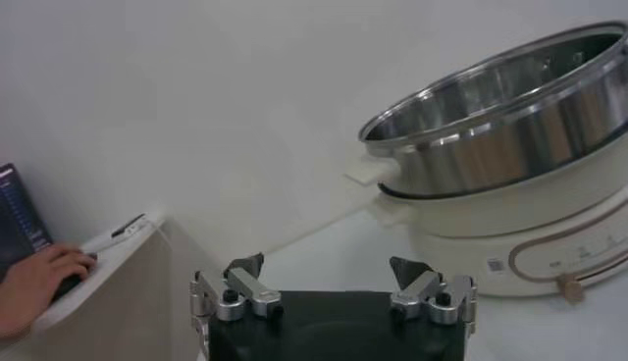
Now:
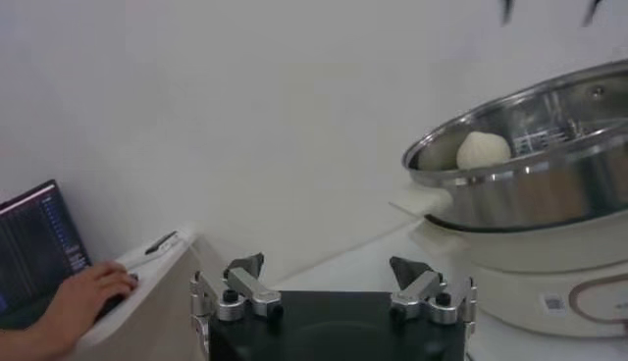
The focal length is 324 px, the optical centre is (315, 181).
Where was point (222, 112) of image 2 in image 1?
[185, 91]
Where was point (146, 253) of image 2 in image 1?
[112, 236]
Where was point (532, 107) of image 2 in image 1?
[485, 81]
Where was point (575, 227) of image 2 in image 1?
[512, 189]
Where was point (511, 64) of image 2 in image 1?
[474, 41]
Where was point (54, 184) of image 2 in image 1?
[12, 169]
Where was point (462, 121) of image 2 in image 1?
[420, 96]
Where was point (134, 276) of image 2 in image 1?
[93, 256]
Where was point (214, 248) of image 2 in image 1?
[183, 231]
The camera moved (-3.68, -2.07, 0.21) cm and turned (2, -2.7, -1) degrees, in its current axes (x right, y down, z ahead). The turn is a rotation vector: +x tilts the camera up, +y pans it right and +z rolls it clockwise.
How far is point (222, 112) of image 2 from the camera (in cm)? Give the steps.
Match in image 1: (185, 91)
Lens distortion: small
With the camera's turn undone = (185, 91) rotated by (-2, 2.7, 1) degrees = (205, 102)
Parallax in x = 205 − 222 = -17 px
Pixels from centre = 205 − 315 = -110 px
Depth = (focal length × move right − pixels from centre × move ahead) / parallax = (324 × (-3.68) − (-110) × 0.21) / (-17) = (-1192.32 − (-23.1)) / (-17) = -1169.22 / (-17) = 68.8 cm
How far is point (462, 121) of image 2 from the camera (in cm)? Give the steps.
Match in image 1: (420, 96)
Lens distortion: small
With the camera's turn undone = (420, 96) rotated by (-2, 2.7, 1) degrees = (438, 109)
Parallax in x = 438 − 462 = -24 px
Pixels from centre = 438 − 315 = 123 px
Depth = (focal length × move right − pixels from centre × move ahead) / parallax = (324 × (-3.68) − 123 × 0.21) / (-24) = (-1192.32 − 25.83) / (-24) = -1218.15 / (-24) = 50.8 cm
